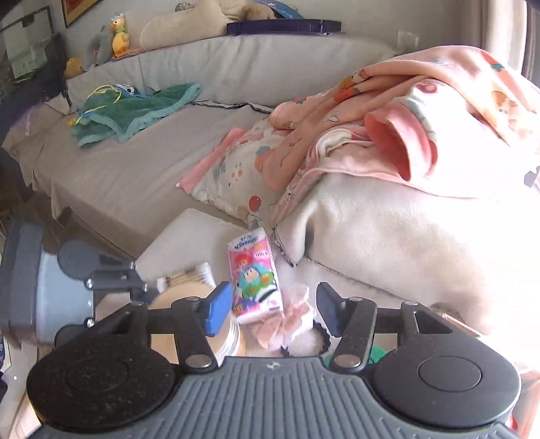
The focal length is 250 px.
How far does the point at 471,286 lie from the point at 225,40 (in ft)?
3.172

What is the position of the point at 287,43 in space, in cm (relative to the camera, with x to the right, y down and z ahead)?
(4.6, -58.4, 64.3)

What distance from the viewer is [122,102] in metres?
0.794

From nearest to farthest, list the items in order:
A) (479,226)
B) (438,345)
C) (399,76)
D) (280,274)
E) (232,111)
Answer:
(438,345), (479,226), (399,76), (280,274), (232,111)

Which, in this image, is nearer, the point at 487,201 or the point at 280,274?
the point at 487,201

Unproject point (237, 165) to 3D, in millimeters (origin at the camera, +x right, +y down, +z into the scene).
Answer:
(-67, -117, 463)

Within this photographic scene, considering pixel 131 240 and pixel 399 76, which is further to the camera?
pixel 131 240

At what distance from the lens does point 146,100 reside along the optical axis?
2.620ft

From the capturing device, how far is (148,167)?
61.9 cm

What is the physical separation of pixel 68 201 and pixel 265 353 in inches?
36.90

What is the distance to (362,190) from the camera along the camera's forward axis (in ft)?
0.731

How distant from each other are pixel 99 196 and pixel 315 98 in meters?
0.618

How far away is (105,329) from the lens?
2.56 inches

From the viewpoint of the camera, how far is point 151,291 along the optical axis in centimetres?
23.9

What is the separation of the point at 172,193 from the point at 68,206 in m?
0.663

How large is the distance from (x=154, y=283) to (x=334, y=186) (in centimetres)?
26.3

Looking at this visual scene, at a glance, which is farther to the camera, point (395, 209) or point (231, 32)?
point (231, 32)

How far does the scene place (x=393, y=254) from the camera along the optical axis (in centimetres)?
22.9

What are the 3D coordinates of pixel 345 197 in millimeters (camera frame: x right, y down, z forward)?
(68, -28, 228)

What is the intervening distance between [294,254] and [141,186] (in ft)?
1.544

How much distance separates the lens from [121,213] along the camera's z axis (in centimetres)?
53.7

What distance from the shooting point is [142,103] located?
79.2cm

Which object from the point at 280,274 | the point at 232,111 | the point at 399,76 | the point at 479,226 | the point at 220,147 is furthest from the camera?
the point at 232,111
